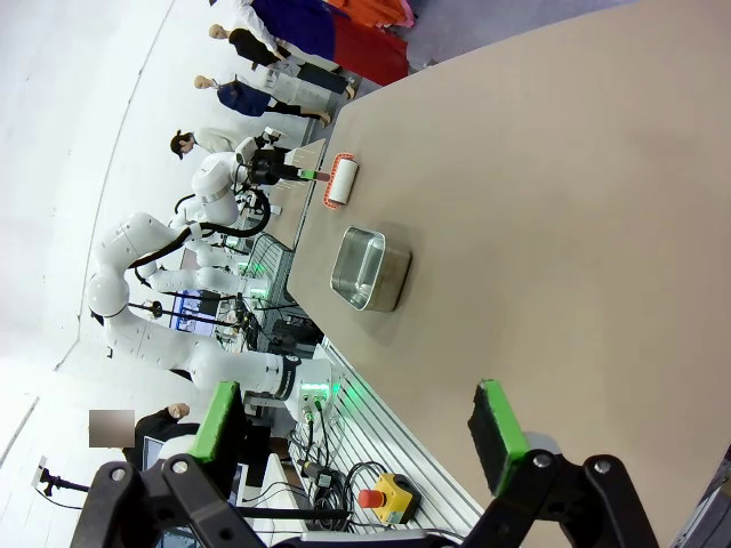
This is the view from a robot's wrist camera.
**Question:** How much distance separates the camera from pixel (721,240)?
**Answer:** 23.9 cm.

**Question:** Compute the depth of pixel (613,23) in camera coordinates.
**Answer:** 35.6 cm.

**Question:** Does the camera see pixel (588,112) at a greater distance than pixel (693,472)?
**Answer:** Yep.

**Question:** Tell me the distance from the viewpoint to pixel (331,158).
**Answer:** 116.1 cm.

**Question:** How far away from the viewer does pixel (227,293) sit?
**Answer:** 214.7 cm.

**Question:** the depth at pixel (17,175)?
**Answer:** 336.7 cm.

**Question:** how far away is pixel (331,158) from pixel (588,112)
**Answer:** 86.6 cm.

